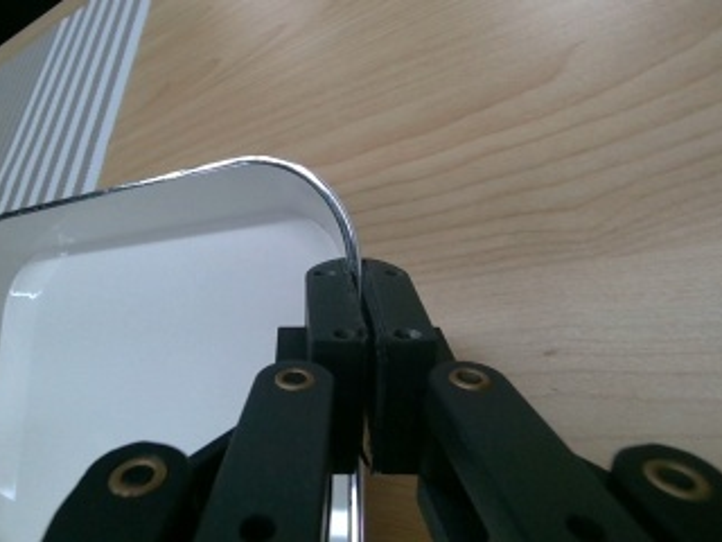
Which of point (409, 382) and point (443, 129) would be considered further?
point (443, 129)

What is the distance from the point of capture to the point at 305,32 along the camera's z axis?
264mm

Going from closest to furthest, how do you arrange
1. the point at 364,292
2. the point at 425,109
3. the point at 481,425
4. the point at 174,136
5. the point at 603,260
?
the point at 481,425
the point at 364,292
the point at 603,260
the point at 425,109
the point at 174,136

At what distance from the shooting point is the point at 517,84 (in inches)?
7.35

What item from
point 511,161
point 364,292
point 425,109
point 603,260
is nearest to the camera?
point 364,292

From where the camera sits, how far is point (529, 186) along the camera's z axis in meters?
0.168

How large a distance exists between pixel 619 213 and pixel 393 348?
0.351 feet

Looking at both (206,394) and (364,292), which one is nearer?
(364,292)

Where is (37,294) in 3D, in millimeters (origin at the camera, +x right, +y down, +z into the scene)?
(-129, 9, 183)

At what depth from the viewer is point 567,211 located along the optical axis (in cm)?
15.9

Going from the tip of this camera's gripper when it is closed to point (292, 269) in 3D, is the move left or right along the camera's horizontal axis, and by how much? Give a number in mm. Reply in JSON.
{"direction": "left", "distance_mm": 20}

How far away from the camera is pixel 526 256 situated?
158 mm

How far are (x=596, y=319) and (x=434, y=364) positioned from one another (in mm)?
83

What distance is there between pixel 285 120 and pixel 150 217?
9.8cm

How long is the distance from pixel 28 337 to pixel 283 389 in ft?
0.528

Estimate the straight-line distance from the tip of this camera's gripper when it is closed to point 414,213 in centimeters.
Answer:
7.9

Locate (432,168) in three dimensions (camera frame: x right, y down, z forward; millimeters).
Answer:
(26, -39, 188)

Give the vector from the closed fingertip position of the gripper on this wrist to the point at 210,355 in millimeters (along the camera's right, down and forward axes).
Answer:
(-46, 21, 42)

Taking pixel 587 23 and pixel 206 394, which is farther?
pixel 587 23

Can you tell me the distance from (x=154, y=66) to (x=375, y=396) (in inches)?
13.30

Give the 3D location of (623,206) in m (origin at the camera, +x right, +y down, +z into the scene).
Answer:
(0.077, -0.019, 0.152)

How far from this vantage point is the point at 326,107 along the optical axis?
0.757 ft

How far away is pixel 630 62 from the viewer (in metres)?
0.171

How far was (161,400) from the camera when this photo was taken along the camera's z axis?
0.155m

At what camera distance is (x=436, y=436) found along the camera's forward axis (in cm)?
7.0

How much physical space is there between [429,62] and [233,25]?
6.25 inches

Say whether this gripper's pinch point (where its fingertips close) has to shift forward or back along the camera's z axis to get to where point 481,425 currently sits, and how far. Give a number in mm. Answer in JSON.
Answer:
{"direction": "back", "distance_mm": 50}
